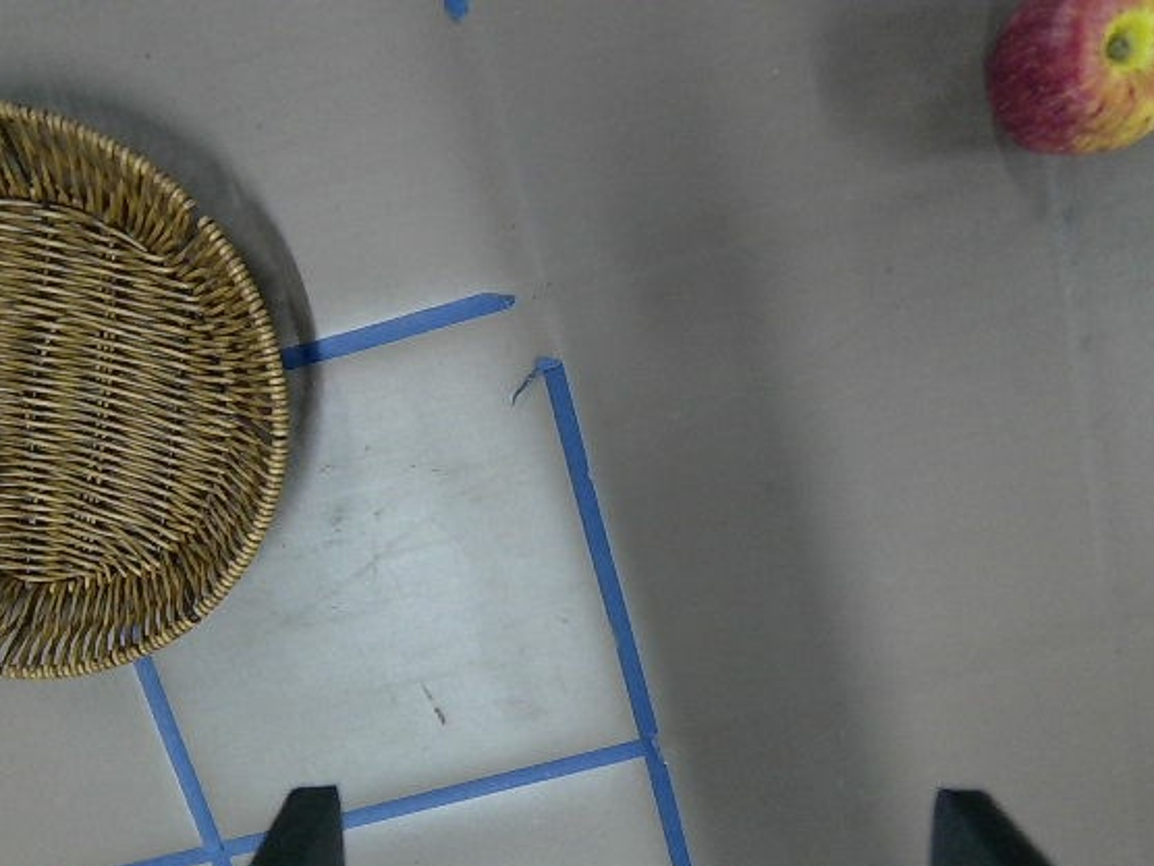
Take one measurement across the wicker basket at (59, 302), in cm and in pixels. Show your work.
Actual size ~ 24.1 cm
Opposite edges: (77, 125), (77, 673)
Size in pixels = 673 - 125 = 548 px
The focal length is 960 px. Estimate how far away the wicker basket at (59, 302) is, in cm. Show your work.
Depth = focal length * actual size / size in pixels = 960 * 24.1 / 548 = 42.2 cm
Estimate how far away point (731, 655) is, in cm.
48.1
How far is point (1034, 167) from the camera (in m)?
0.431
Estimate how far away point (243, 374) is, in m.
0.438
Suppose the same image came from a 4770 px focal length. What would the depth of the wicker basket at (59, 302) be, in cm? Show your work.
Depth = focal length * actual size / size in pixels = 4770 * 24.1 / 548 = 209.8 cm
